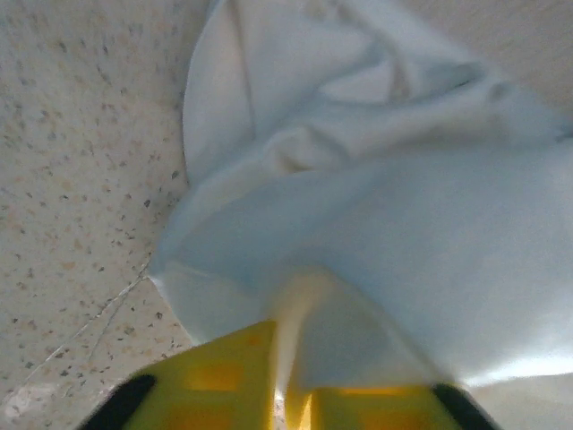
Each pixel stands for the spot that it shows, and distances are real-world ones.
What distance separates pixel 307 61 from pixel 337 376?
168 mm

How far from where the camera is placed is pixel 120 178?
15.9 cm

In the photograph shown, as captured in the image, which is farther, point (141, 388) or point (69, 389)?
point (69, 389)

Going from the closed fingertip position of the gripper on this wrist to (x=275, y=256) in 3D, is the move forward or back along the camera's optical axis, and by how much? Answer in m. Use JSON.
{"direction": "forward", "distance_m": 0.076}

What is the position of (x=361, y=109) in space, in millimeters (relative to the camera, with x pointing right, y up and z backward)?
(42, 59, -195)

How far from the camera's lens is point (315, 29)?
0.19m

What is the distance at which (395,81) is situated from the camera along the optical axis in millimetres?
207

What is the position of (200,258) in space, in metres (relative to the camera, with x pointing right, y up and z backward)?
(-0.041, -0.021, -0.165)

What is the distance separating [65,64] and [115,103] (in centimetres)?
2.5

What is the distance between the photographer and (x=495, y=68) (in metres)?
0.23

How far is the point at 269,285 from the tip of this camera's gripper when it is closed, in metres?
0.07

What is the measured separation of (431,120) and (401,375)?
182 mm

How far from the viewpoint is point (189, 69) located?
169 millimetres

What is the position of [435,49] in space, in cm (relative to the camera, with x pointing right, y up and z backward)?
(9.4, 10.4, -21.8)

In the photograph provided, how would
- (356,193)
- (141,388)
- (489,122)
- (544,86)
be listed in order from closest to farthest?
(141,388) → (356,193) → (489,122) → (544,86)

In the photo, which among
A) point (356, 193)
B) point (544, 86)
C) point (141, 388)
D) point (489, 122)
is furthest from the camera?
point (544, 86)

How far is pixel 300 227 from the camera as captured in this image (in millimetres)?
176

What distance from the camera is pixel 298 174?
0.601 ft

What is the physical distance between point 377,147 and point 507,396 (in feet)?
0.63

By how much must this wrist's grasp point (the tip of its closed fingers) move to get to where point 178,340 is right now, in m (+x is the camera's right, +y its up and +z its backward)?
(-0.053, -0.026, -0.074)

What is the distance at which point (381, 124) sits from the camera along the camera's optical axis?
0.20 m

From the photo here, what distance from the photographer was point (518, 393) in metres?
0.24

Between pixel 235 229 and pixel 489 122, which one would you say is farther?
pixel 489 122

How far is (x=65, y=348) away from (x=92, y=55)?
0.13m

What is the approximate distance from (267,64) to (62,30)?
0.308 ft

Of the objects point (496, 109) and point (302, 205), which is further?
point (496, 109)

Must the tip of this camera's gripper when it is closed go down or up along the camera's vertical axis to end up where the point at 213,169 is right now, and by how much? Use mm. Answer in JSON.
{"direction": "up", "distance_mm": 56}
